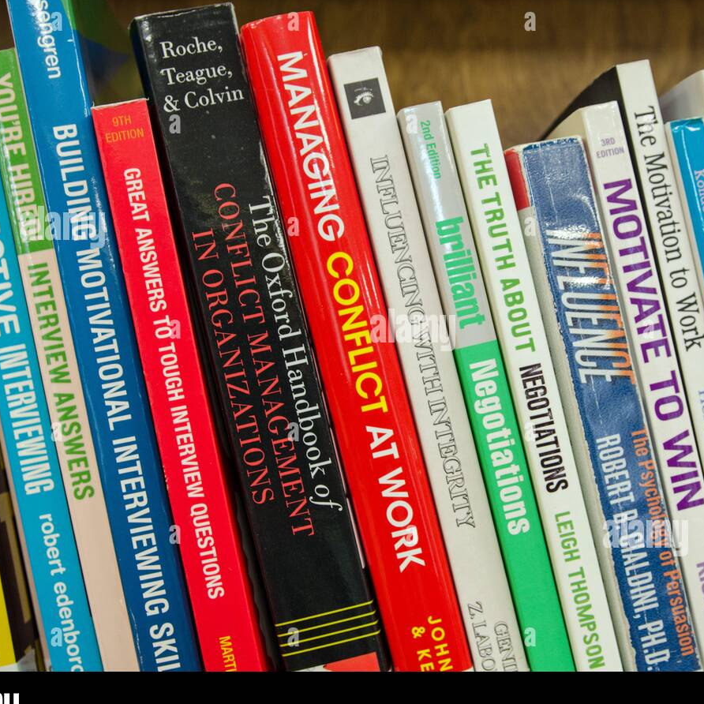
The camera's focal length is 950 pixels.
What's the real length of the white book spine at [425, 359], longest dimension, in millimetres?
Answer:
Looks like 200 mm.
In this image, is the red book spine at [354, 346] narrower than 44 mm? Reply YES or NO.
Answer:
YES
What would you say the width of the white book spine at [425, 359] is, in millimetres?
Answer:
Just about 17 mm.
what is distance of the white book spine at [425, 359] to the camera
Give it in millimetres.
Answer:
Depth: 296 mm.
